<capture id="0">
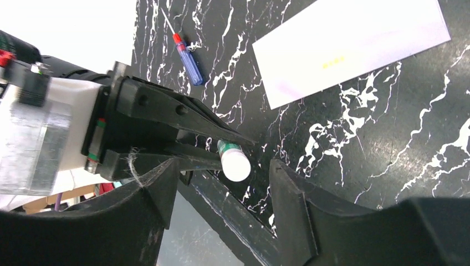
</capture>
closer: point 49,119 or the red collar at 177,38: point 49,119
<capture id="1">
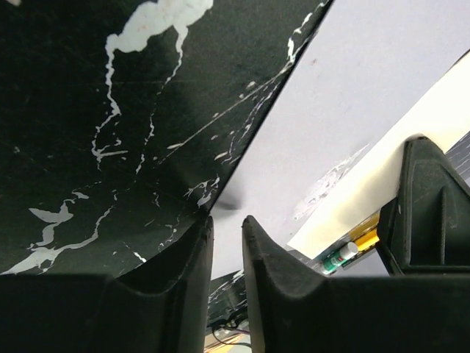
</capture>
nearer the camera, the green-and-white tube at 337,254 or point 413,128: point 413,128
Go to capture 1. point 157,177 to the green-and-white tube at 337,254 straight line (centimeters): 46.3
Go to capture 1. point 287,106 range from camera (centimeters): 10.6
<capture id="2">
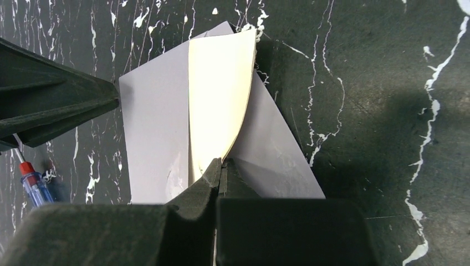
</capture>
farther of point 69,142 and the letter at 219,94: point 69,142
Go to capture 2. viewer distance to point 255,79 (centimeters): 14.0
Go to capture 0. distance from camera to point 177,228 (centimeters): 66.8
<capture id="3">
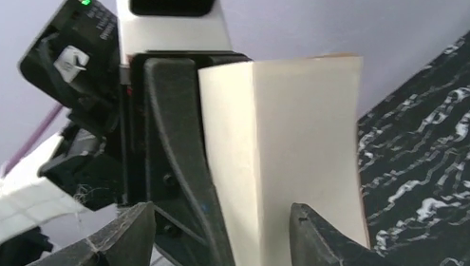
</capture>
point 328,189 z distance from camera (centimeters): 14.4
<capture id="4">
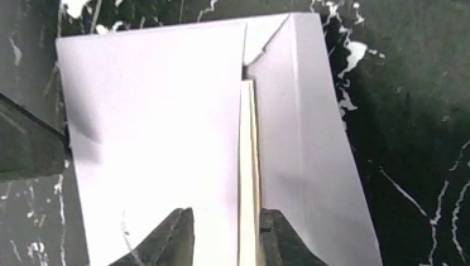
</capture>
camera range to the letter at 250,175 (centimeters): 17.8
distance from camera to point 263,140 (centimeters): 17.4
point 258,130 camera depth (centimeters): 17.4
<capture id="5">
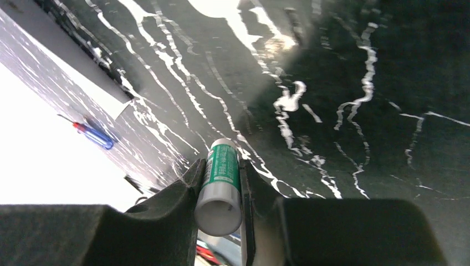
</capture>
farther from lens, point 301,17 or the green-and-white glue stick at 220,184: green-and-white glue stick at 220,184
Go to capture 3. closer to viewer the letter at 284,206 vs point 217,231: letter at 284,206
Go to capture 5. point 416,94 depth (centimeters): 7.7
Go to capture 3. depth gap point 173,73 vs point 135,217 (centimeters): 7.2
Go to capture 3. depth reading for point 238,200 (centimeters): 15.8
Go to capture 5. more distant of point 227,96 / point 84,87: point 84,87
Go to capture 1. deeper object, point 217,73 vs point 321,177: point 321,177
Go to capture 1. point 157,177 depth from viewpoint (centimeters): 10.4
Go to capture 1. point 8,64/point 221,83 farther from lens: point 221,83
